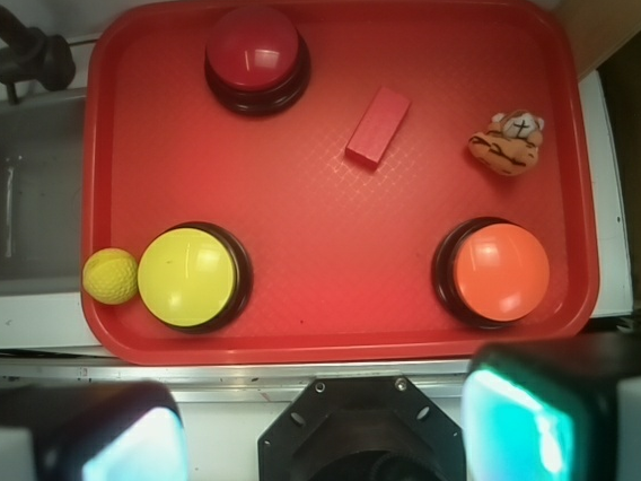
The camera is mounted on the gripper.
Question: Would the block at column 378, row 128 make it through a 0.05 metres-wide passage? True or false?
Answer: true

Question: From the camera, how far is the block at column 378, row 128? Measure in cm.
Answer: 28.1

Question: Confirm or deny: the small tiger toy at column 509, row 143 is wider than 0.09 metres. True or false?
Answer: false

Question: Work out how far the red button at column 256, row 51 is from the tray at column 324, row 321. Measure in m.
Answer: 0.207

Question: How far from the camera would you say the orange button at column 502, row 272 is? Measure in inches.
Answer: 10.1

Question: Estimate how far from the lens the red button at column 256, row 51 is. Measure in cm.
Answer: 26.8

